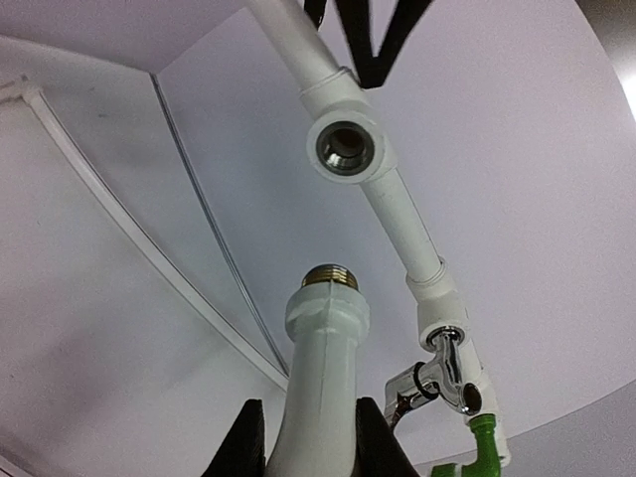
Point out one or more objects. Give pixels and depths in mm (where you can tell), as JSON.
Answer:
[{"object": "white faucet", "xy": [323, 368], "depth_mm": 84}, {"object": "green faucet", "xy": [483, 447], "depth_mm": 251}, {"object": "brass thread", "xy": [331, 276]}, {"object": "top rail", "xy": [402, 215], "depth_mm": 210}, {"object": "open socket", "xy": [348, 150], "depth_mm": 166}, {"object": "chrome faucet", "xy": [436, 373], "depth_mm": 199}]

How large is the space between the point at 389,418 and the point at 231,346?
43.7 centimetres

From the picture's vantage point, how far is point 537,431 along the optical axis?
1.922ft

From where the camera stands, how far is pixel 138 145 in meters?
0.579

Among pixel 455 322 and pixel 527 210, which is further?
pixel 527 210

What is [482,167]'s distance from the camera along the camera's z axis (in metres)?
0.564

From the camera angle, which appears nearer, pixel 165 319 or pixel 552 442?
pixel 165 319

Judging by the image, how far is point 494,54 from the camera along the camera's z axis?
20.32 inches

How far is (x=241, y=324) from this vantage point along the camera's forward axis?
0.647 m

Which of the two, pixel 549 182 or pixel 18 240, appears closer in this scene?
pixel 18 240

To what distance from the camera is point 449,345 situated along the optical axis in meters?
0.210

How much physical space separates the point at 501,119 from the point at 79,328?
73.7 cm

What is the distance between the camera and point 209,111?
69.9cm

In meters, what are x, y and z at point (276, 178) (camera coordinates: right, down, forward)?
(-0.068, -0.122, 0.680)

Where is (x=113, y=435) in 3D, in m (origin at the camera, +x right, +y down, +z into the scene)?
(-0.234, 0.234, 0.316)

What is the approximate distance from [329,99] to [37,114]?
0.471 metres

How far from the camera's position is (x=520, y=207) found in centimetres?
55.3

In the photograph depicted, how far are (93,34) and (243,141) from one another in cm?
38.9
